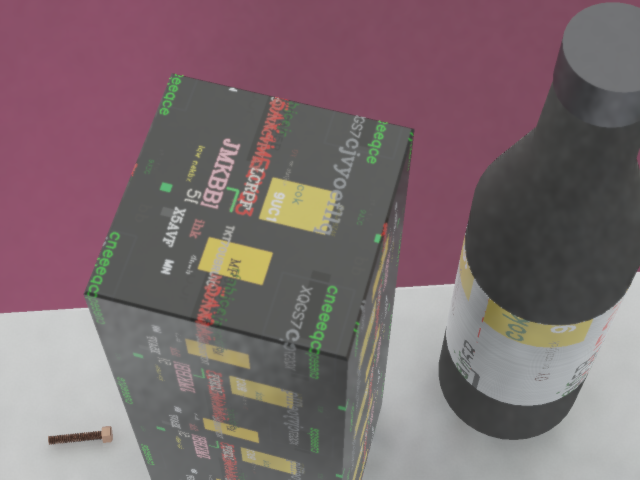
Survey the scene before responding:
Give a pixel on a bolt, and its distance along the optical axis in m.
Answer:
(82, 436), 0.538 m

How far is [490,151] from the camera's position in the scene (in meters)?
1.591

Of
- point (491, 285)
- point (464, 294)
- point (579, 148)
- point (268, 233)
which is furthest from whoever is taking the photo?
point (464, 294)

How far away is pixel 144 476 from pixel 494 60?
1.202 m

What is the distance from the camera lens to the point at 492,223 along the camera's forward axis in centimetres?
42.2

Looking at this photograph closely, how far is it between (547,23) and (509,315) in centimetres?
129.5

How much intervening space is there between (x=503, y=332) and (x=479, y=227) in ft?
0.157

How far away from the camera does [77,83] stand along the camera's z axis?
163.8cm

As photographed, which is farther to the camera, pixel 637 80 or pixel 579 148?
pixel 579 148

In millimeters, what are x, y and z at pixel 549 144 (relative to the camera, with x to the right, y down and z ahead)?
(67, -28, 383)

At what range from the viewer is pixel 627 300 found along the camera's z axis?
1.879 ft

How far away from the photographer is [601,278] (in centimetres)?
41.8

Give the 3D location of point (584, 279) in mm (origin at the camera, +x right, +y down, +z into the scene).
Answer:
(84, 13, 416)

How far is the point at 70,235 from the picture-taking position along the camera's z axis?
1.536 metres

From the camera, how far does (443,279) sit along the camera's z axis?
4.950ft

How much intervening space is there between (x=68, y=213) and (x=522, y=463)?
1.089 metres

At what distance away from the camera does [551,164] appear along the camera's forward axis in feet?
1.271

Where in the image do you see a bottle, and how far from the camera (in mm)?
[551, 240], 407 mm

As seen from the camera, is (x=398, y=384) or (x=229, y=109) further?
(x=398, y=384)
